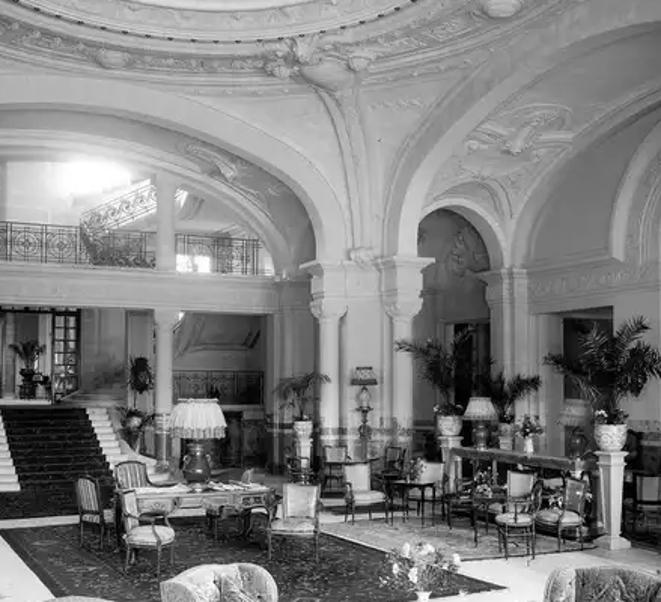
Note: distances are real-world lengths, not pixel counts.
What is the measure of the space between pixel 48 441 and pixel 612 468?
11.7 meters

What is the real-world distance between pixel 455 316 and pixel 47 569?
1162cm

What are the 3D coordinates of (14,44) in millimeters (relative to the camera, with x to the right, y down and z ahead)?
(-3923, -3193, 12681)

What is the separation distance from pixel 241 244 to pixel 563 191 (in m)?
7.04

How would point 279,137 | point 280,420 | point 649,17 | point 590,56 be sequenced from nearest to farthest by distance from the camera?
point 649,17
point 590,56
point 279,137
point 280,420

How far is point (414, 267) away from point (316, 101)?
2.94 meters

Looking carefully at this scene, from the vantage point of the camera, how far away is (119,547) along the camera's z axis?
10687 millimetres

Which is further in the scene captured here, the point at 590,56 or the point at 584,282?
the point at 584,282

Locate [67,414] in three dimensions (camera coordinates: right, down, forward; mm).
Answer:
(-5320, 2300, 20641)

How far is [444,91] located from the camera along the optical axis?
45.1 ft

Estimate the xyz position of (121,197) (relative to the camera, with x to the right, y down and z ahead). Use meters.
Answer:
(-5.22, -2.58, 25.45)

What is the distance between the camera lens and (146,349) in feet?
79.1

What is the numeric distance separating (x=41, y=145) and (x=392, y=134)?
6.14m

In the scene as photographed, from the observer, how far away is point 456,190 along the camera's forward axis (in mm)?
16898

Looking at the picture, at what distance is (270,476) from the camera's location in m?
18.1

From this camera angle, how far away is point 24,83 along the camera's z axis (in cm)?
1336

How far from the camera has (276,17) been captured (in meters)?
12.1

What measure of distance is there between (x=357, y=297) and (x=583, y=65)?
505 centimetres

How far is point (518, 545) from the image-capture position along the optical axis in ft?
35.5

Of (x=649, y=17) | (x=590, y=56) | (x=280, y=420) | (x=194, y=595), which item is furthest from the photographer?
(x=280, y=420)

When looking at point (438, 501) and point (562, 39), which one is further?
point (438, 501)

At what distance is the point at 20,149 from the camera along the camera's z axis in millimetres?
17350

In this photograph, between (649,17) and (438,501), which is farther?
(438,501)
